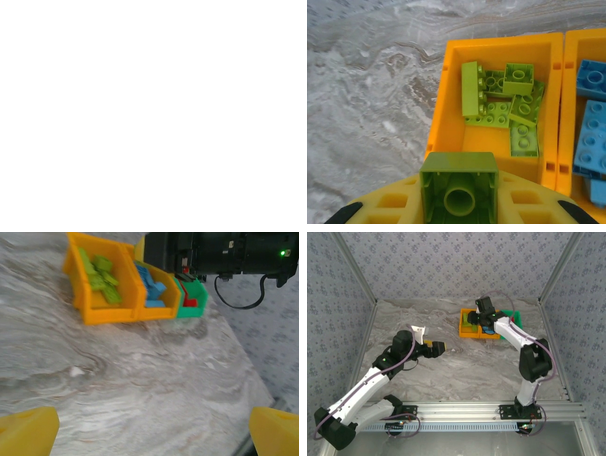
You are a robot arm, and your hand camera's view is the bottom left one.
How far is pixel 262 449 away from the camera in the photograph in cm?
8.2

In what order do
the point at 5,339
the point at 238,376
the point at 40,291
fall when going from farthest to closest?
1. the point at 238,376
2. the point at 40,291
3. the point at 5,339

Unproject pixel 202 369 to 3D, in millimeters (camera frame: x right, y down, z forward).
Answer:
(140, 69, 511)

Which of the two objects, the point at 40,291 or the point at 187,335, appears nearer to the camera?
the point at 40,291

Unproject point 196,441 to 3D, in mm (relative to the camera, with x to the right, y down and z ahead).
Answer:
(99, 204, 396)

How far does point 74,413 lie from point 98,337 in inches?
5.92

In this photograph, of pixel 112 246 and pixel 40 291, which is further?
pixel 112 246

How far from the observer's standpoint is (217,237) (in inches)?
9.12

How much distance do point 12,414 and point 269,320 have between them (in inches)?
29.92

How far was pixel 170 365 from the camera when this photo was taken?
0.455 meters

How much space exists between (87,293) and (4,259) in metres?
0.178

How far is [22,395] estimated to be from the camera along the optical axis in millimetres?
271

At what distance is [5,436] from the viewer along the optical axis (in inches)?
2.50

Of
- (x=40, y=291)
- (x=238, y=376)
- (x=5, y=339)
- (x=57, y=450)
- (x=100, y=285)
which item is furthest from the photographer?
(x=238, y=376)

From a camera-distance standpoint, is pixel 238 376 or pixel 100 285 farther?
pixel 238 376

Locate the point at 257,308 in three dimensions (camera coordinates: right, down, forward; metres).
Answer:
(0.394, -0.128, 0.692)

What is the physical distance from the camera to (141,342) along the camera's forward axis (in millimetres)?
438

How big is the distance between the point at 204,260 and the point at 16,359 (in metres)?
0.303

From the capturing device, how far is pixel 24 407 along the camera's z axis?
266 millimetres

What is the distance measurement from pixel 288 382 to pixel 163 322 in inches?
20.18

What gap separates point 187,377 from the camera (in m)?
0.468

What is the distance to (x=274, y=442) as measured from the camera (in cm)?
7.5

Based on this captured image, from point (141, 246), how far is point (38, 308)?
215 mm
